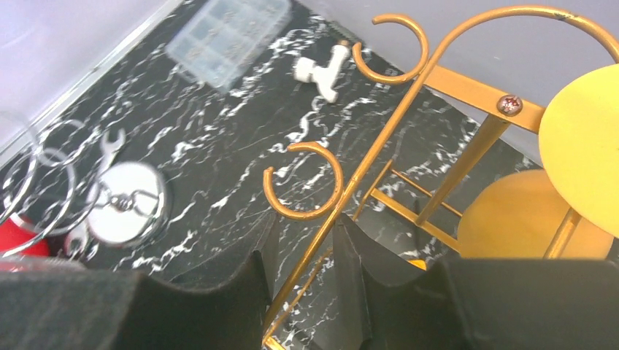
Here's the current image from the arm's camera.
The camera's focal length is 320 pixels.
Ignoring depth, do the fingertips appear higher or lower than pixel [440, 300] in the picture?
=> higher
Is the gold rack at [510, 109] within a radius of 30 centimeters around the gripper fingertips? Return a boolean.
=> true
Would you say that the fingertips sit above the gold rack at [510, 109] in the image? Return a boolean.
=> false
